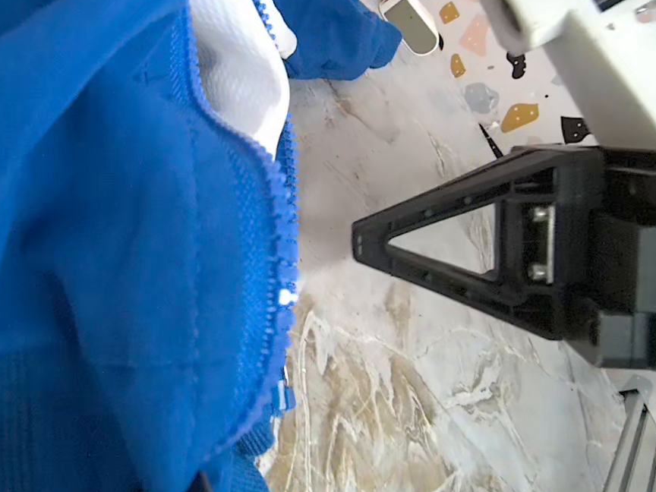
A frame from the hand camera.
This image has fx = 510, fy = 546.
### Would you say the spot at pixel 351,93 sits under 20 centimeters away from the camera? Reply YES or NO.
NO

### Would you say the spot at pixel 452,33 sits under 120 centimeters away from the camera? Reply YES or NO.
YES

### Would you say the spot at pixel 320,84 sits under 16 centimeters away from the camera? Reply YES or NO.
NO

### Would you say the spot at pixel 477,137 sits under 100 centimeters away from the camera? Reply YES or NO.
YES

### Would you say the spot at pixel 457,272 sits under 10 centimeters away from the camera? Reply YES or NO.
NO

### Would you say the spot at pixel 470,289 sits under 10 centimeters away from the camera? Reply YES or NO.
NO

